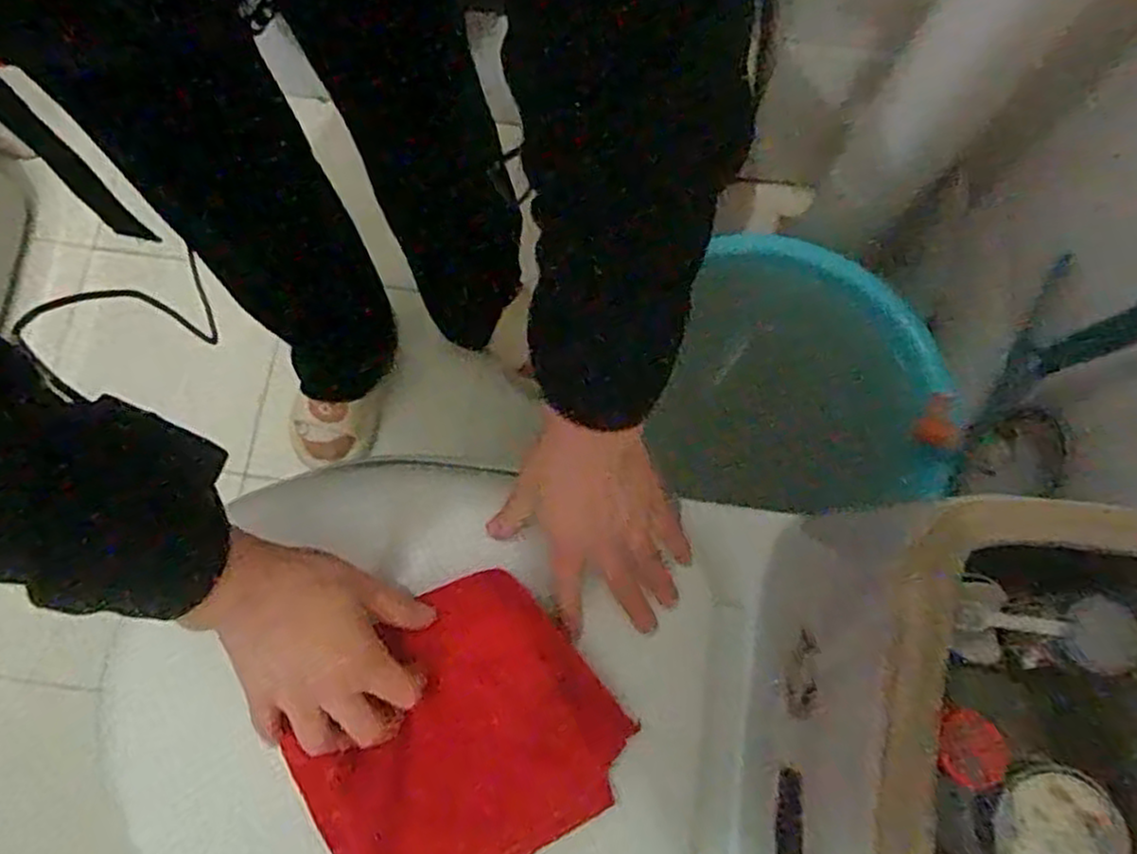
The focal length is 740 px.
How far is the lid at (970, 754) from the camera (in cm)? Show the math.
Edge pixels: (973, 709), (973, 792)
Physical size ≈ 4.4 cm
Apparent size = 792 - 709 = 83 px
Depth = focal length * physical size / apparent size = 740 * 4.4 / 83 = 39.2 cm
